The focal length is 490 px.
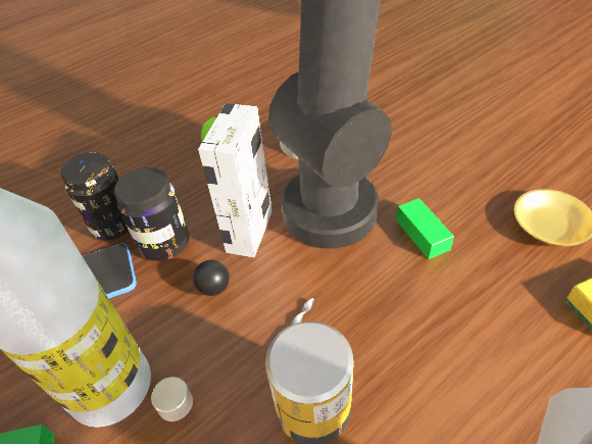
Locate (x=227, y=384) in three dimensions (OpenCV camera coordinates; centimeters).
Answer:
(-7.2, 17.0, 51.1)

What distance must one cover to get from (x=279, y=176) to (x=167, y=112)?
10.42 inches

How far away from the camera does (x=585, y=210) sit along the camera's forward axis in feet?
2.026

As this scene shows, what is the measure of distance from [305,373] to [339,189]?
0.248m

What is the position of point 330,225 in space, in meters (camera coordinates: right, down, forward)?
(0.042, 0.004, 0.604)

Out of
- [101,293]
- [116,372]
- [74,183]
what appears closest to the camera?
[101,293]

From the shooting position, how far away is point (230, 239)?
23.80 inches

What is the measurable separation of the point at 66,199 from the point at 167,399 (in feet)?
1.244

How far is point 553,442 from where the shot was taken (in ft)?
0.852

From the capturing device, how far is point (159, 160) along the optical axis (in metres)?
0.762

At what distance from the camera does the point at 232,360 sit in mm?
528

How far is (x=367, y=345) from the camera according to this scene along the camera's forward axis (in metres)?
0.530

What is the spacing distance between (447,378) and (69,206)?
1.820 feet

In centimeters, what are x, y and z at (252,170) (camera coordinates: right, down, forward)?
(-5.0, -5.9, 56.3)

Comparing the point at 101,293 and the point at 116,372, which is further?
the point at 116,372

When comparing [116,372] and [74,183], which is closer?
[116,372]

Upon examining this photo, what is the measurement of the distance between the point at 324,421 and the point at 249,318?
17.5cm

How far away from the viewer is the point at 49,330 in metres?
0.363

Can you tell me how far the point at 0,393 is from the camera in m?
0.520

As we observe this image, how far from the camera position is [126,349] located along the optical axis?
1.499ft

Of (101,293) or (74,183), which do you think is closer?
(101,293)

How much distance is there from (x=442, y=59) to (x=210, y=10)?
0.539 meters

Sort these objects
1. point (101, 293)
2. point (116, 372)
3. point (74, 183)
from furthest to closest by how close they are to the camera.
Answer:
point (74, 183) → point (116, 372) → point (101, 293)
